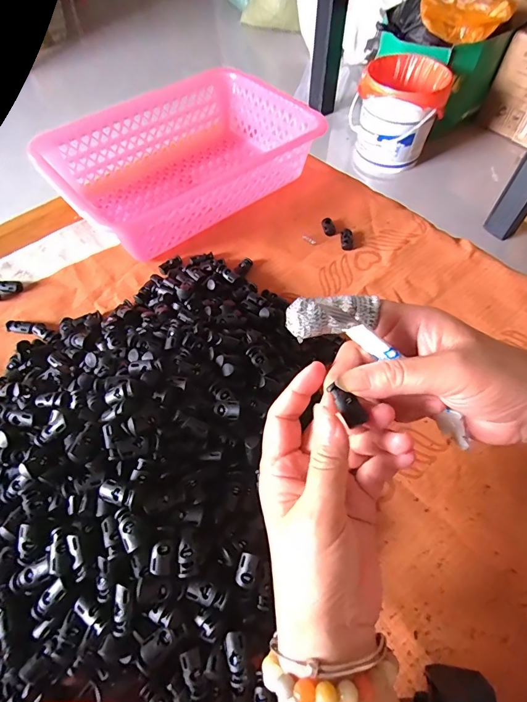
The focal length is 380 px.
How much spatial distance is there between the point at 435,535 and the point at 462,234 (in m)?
1.573

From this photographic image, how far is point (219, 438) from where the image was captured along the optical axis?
0.283 meters

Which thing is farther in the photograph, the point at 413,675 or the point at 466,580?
the point at 466,580

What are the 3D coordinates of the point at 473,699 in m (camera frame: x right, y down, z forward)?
(0.110, 0.183, 0.202)

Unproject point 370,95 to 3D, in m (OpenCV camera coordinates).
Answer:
(0.330, -0.787, 1.186)

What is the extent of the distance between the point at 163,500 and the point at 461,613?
8.49 inches

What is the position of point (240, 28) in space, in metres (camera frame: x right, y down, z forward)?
(-0.127, -1.812, 2.162)

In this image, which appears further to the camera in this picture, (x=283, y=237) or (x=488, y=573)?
(x=283, y=237)

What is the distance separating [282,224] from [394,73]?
3.824 ft

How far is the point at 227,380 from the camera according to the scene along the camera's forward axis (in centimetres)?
30.2

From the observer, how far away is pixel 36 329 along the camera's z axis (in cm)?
38.5

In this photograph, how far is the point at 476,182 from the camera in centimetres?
147.0

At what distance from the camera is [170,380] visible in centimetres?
29.1

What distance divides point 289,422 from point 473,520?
0.585 feet

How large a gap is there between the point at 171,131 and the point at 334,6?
1140 millimetres

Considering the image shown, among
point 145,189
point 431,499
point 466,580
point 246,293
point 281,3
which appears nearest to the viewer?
point 466,580

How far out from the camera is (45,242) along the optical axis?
1.506 feet

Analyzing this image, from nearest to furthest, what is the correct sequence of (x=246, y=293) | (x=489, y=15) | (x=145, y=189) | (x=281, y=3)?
(x=246, y=293), (x=145, y=189), (x=489, y=15), (x=281, y=3)

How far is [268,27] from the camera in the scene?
6.545ft

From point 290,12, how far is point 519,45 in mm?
1100

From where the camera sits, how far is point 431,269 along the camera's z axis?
1.412 feet

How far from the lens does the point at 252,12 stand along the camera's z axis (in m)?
1.971

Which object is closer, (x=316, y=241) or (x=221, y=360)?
(x=221, y=360)
